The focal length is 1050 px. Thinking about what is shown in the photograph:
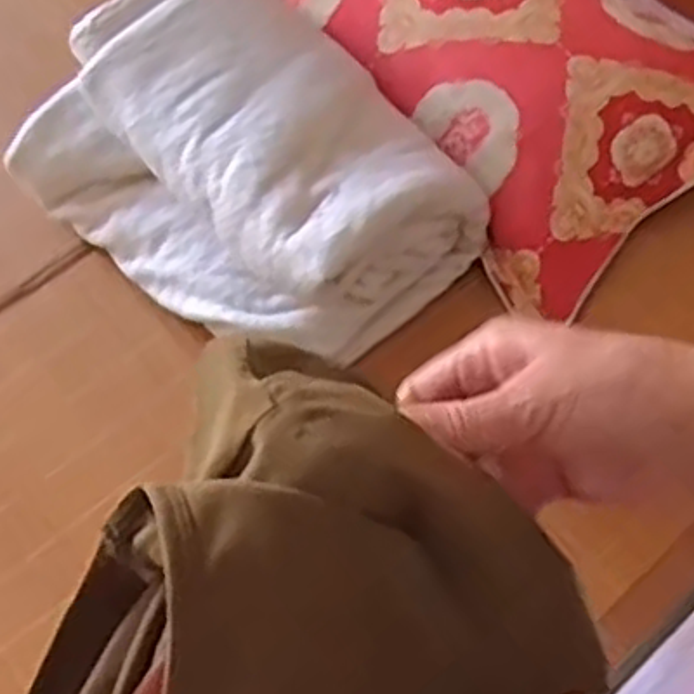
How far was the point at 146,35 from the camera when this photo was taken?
1.087m

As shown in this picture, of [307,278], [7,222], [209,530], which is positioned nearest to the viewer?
[209,530]

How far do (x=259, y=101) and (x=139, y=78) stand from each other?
0.132 m

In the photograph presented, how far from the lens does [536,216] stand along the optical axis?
112.6 centimetres

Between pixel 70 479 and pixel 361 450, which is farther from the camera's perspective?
pixel 70 479

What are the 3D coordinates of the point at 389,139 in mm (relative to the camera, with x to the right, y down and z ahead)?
(43, -212, 1066)

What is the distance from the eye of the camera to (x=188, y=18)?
109.3cm

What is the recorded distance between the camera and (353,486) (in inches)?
13.08

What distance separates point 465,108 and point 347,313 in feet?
0.885

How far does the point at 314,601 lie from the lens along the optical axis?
338 millimetres

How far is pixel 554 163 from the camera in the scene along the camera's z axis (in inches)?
44.04

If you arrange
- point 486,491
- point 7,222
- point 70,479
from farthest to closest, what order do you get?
point 7,222, point 70,479, point 486,491

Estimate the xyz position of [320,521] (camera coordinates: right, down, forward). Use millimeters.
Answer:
(-8, 54, 330)

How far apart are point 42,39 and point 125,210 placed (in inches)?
15.71

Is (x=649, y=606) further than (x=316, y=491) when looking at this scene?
Yes

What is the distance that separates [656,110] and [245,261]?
487mm

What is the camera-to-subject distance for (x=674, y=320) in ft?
3.733

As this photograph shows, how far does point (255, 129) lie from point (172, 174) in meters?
0.096

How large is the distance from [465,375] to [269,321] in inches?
26.02

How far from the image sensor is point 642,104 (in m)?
1.138

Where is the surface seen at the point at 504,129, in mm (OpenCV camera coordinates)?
(169, -235, 1119)

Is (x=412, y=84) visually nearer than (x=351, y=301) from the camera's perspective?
No

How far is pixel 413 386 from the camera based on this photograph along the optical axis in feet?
1.416
